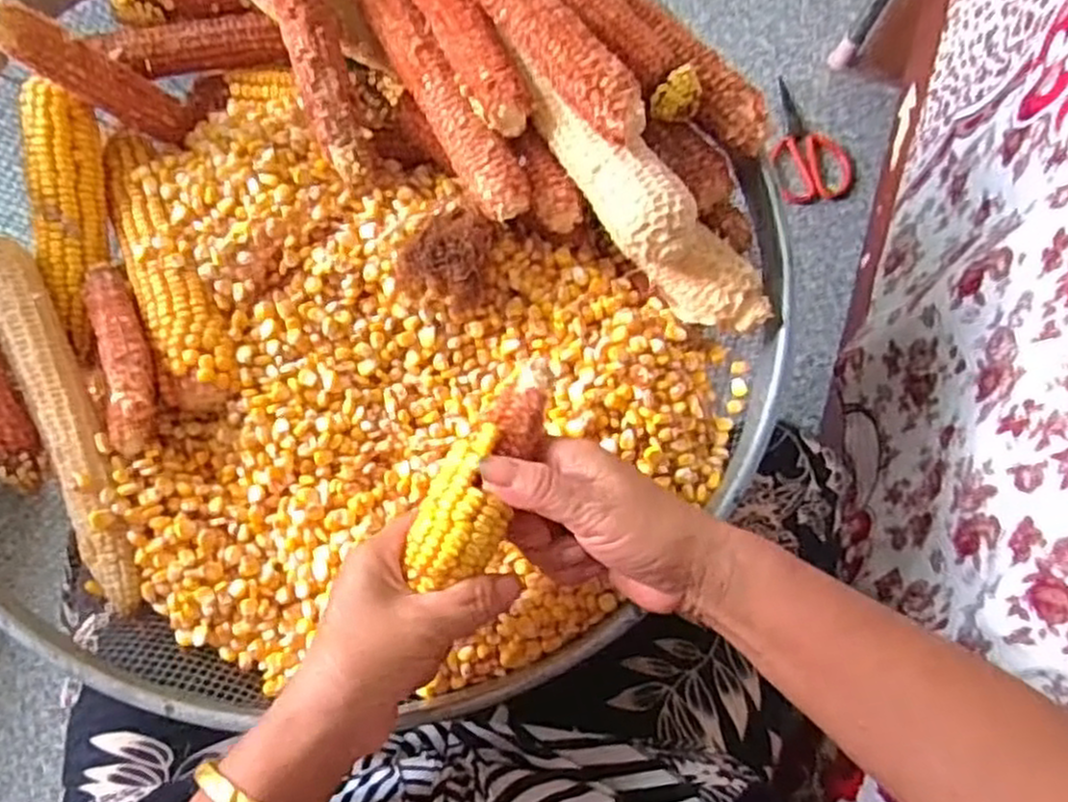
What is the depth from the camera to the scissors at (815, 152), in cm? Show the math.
Edge pixels: (778, 91), (856, 180)
True span across the view ≈ 15.1 cm
Span in the image = √((856 − 778)² + (180 − 91)²) = 118 px
Focal length ≈ 760 px
Depth = focal length × true span ÷ span in the image = 760 × 15.1 ÷ 118 = 97.3 cm
